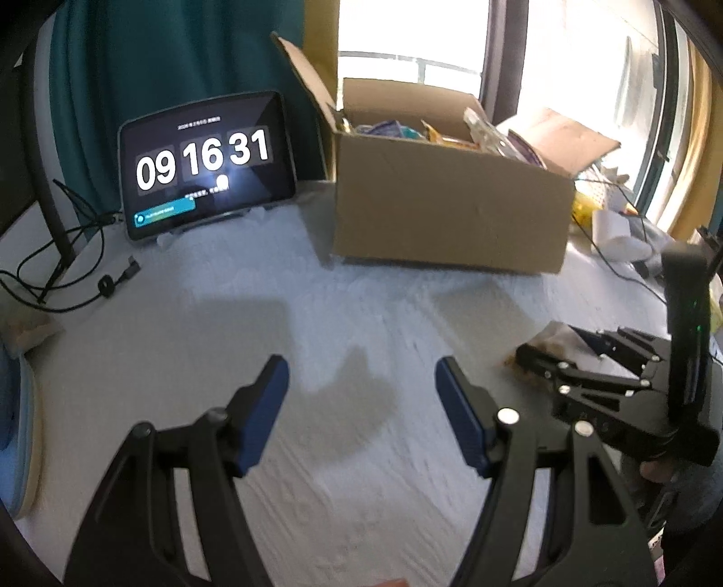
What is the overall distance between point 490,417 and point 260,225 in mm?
327

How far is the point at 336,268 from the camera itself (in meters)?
0.276

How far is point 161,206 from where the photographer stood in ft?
0.916

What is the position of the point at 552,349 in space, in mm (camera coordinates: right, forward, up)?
(152, 177, -45)

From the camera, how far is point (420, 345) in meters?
0.216

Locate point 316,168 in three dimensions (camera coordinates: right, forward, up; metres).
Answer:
(-0.070, 0.417, 0.201)

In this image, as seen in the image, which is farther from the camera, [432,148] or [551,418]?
[432,148]

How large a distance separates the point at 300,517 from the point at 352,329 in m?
0.148

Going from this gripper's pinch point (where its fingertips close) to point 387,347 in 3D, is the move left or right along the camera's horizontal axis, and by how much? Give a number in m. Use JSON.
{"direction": "right", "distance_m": 0.022}

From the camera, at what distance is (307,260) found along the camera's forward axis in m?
0.282

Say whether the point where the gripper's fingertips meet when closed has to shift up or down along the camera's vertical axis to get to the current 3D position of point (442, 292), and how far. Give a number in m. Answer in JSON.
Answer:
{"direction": "up", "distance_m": 0.035}

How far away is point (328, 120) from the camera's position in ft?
0.654

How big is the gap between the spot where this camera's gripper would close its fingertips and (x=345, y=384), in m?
0.066

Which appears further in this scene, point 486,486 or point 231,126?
point 231,126

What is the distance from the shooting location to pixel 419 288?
10.31 inches

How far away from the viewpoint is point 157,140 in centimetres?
25.3

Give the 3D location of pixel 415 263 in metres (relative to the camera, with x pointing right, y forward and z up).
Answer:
(0.059, 0.291, 0.031)

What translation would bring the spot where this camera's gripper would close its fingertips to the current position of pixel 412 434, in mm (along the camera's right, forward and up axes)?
(35, 32, -59)

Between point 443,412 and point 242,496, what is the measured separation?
14.4cm

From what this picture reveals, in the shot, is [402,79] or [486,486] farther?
[402,79]

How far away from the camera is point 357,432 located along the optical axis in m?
0.163

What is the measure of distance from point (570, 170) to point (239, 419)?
14.88 inches

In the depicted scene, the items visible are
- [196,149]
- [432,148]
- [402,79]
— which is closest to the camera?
[432,148]

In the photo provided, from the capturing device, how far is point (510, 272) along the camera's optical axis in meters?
0.291

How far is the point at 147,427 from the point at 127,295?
0.816 feet

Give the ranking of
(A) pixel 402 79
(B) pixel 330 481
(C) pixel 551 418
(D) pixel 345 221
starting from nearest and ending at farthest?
(B) pixel 330 481
(C) pixel 551 418
(D) pixel 345 221
(A) pixel 402 79

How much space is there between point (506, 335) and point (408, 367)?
0.334ft
